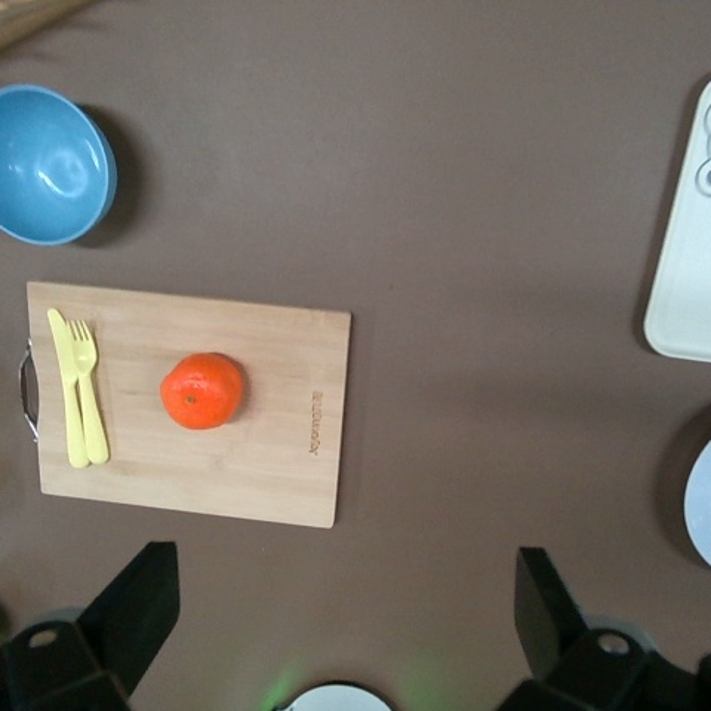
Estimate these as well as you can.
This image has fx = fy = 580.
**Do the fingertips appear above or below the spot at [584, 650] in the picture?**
above

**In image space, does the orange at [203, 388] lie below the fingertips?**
no

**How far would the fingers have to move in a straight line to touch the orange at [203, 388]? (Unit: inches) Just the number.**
16.0

